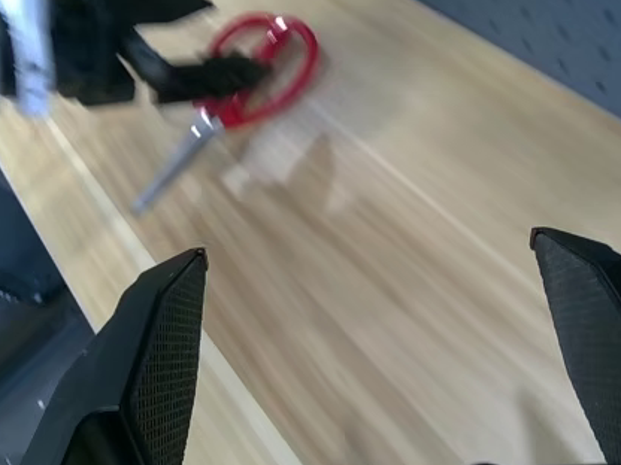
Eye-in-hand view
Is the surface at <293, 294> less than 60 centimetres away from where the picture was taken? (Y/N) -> Y.
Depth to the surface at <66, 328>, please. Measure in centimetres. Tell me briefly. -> Somewhere near 118.5 centimetres.
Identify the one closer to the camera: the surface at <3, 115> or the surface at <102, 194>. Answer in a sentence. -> I'd say the surface at <102, 194>.
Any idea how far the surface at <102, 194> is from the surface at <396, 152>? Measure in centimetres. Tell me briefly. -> ~19.8 centimetres
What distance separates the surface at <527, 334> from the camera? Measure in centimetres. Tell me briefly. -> Close to 27.4 centimetres.
